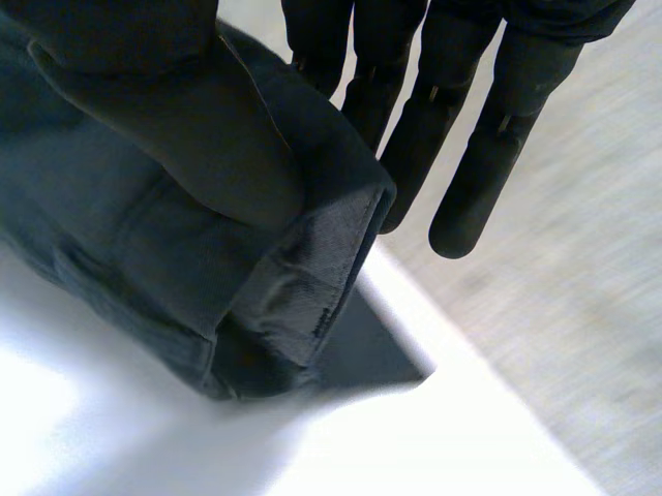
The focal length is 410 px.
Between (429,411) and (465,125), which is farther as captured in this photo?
(465,125)

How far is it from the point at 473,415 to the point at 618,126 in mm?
364

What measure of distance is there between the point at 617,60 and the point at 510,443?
449 millimetres

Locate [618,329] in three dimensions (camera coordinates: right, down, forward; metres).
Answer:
(0.330, 0.096, 0.458)

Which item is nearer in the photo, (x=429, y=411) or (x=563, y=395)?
(x=429, y=411)

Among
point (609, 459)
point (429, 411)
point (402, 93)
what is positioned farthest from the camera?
point (402, 93)

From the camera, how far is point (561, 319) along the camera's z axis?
0.49m

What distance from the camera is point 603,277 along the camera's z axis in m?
0.47

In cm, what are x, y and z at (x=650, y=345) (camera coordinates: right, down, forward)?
(35.5, 11.1, 44.4)

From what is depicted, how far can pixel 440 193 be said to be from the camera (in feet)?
1.85

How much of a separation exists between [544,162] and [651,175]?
0.352 feet

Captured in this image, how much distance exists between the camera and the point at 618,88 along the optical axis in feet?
1.51

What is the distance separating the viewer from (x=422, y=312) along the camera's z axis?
0.57 m

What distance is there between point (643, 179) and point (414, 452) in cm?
39.4

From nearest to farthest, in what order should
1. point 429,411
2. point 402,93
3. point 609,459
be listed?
point 429,411, point 609,459, point 402,93

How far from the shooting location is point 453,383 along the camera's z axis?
455mm

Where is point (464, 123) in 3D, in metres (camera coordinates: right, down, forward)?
(0.185, -0.163, 0.547)

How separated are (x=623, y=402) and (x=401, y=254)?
0.31 meters

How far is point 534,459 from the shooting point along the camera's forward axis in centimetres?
44.8

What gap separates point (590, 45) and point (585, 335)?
0.34 meters

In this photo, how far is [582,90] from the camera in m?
0.48

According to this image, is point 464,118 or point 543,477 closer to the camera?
point 543,477

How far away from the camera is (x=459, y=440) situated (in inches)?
14.40
